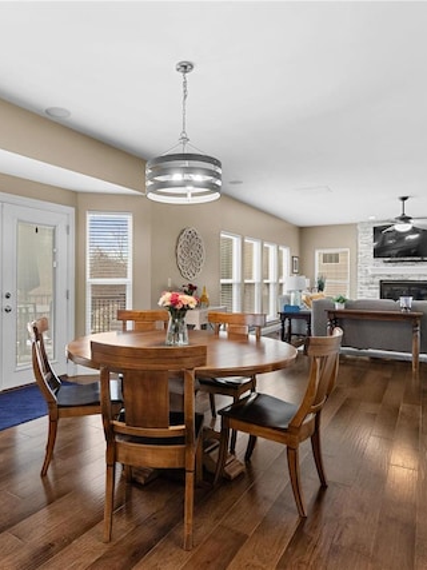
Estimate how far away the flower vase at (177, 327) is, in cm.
253.9
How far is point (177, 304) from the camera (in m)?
2.442
